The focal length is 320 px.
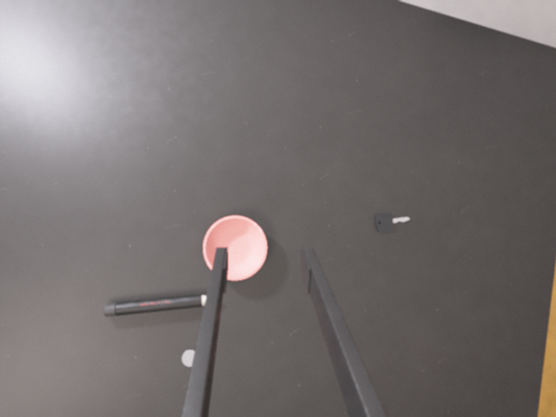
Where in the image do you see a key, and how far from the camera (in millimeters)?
[387, 221], 481 millimeters

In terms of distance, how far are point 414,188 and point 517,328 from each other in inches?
10.13

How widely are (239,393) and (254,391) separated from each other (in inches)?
0.77

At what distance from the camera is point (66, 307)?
0.384 meters

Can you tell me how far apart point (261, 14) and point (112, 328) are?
0.479 metres

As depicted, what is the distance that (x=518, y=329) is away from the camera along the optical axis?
1.691 ft

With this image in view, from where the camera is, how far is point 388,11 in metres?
0.512

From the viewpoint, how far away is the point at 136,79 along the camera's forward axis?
1.391 ft

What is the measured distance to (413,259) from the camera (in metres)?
0.489

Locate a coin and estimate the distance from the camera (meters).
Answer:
(188,357), 0.410 meters

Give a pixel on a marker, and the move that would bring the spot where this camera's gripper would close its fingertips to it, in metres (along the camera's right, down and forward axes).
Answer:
[154, 305], offset (-0.149, 0.095, 0.220)

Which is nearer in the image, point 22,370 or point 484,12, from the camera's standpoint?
point 22,370

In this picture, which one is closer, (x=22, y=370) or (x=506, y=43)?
(x=22, y=370)

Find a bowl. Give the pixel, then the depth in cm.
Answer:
(239,243), 43.3 cm

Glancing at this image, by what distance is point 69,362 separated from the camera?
1.249 ft

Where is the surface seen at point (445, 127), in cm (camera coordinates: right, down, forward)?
(24.8, -12.3, 51.7)

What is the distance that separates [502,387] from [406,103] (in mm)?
437

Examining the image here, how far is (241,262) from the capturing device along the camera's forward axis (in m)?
0.431

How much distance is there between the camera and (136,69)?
425 mm

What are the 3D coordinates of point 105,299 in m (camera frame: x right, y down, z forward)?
(-0.223, 0.117, 0.395)
